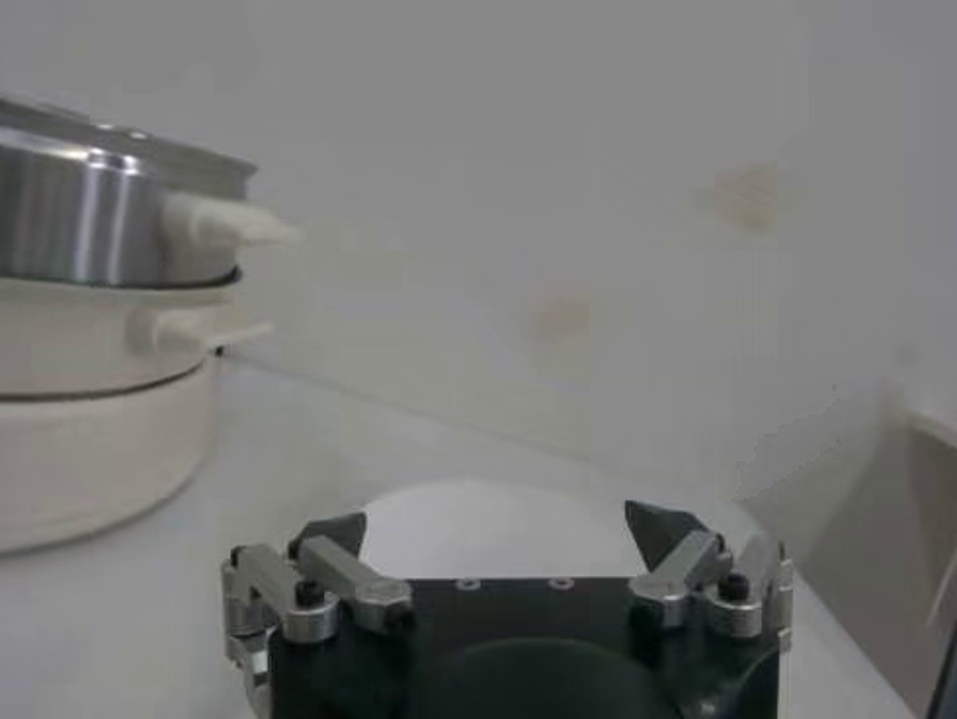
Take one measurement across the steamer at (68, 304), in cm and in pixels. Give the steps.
Real size ≈ 21.5 cm
Opposite edges: (68, 112), (68, 540)
Size in the image = 540 - 112 = 428 px
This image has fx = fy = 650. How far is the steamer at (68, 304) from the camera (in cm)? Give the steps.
Depth = focal length × real size / size in the image = 650 × 21.5 / 428 = 32.7 cm
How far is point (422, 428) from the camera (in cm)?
67.7
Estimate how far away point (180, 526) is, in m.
0.399
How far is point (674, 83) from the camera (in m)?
0.646
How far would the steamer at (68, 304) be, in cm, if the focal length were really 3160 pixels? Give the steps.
Depth = focal length × real size / size in the image = 3160 × 21.5 / 428 = 158.7 cm
